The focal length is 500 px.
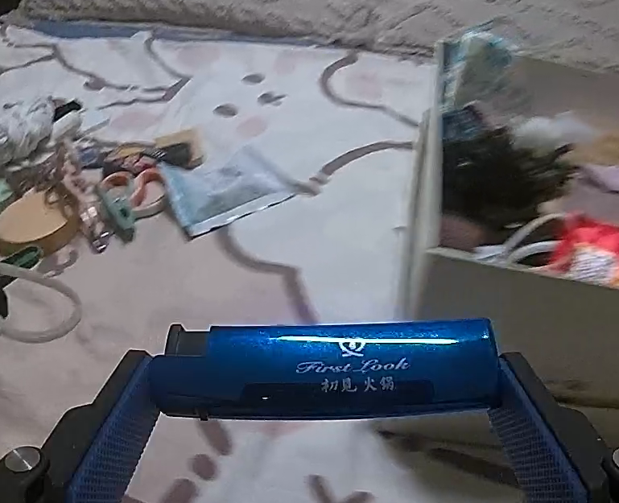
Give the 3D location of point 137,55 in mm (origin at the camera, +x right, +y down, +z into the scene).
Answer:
(-232, -259, 598)

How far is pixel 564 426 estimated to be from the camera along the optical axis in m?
0.080

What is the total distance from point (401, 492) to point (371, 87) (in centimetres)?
45.4

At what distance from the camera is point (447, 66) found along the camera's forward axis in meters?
0.375

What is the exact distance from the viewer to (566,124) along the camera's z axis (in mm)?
360

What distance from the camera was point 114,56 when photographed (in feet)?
1.961

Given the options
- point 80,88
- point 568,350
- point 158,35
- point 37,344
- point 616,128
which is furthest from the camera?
point 158,35

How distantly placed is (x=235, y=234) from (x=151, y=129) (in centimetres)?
19.5

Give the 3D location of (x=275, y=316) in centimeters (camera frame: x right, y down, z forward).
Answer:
(-2.0, 3.8, 28.7)

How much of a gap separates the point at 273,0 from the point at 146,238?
0.577 m

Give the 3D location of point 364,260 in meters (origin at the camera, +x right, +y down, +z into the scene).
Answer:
(0.037, 0.006, 0.336)

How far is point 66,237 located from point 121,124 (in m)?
0.195

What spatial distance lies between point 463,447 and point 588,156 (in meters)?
0.265

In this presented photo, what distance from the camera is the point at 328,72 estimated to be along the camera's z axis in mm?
563

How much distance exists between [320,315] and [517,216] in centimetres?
13.3

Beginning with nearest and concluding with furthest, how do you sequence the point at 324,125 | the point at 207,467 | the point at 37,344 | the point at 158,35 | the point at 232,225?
the point at 207,467 → the point at 37,344 → the point at 232,225 → the point at 324,125 → the point at 158,35

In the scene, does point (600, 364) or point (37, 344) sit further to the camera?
point (37, 344)

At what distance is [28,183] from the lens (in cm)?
36.6

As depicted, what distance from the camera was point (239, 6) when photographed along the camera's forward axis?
0.747 metres

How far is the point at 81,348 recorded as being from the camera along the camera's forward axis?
0.858ft

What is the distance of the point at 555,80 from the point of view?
0.388 m

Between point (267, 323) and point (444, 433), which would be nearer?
point (444, 433)

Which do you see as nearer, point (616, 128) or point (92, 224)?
point (92, 224)
